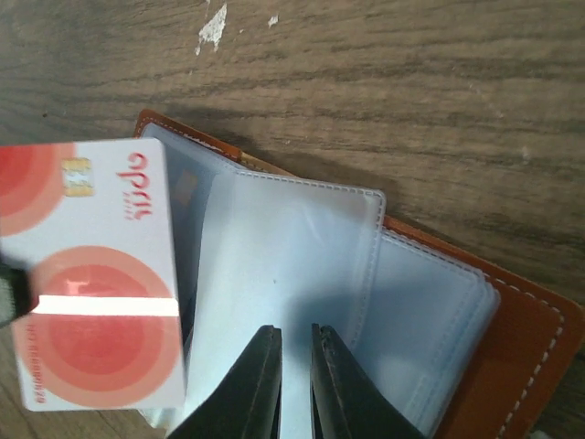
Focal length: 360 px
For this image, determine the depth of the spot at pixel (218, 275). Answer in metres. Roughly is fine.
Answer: ~0.11 metres
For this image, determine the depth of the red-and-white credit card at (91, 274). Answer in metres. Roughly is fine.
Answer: ~0.11 metres
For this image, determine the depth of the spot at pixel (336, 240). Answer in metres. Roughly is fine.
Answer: ~0.10 metres
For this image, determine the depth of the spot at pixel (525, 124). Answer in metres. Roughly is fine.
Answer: ~0.08 metres
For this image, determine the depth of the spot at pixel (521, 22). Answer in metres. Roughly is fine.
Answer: ~0.08 metres
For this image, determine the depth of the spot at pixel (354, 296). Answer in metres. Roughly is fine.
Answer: ~0.09 metres
